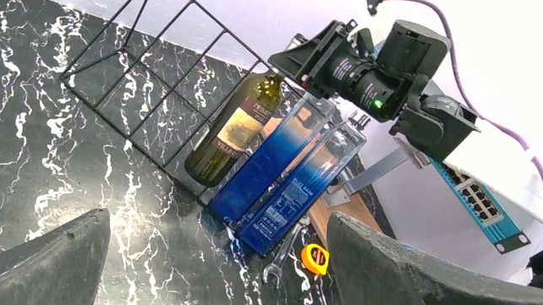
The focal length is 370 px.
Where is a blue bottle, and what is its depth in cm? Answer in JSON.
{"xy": [299, 189], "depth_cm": 63.5}
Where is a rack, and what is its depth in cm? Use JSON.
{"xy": [130, 56], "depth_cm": 81.2}
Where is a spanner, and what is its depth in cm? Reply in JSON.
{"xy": [272, 269], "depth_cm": 68.4}
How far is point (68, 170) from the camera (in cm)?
58.2
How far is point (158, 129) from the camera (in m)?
0.732
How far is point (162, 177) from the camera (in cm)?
67.3
